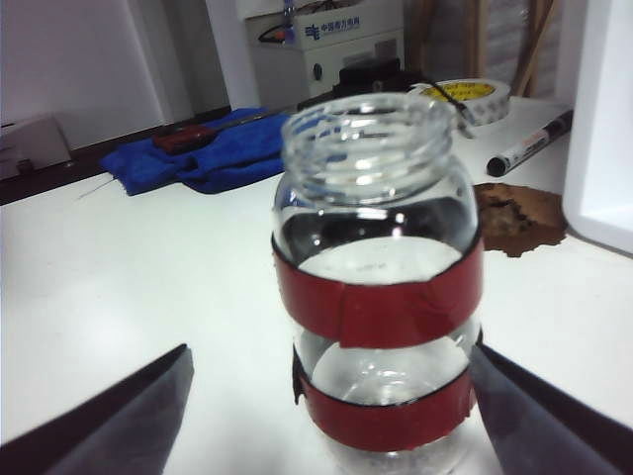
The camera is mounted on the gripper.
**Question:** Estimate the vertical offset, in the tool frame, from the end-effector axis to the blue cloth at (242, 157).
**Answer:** 0.076 metres down

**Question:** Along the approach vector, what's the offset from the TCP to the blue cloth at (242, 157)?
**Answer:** Approximately 0.335 metres

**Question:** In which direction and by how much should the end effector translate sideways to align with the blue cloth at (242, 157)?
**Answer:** 0.072 metres to the left

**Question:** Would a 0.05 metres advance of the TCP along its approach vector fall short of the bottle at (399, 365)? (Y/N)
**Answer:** N

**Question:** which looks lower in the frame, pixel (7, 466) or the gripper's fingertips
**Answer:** Pixel (7, 466)

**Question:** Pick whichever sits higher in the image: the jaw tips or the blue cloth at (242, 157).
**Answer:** The blue cloth at (242, 157)

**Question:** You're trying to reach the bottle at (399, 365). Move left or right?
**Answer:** Right

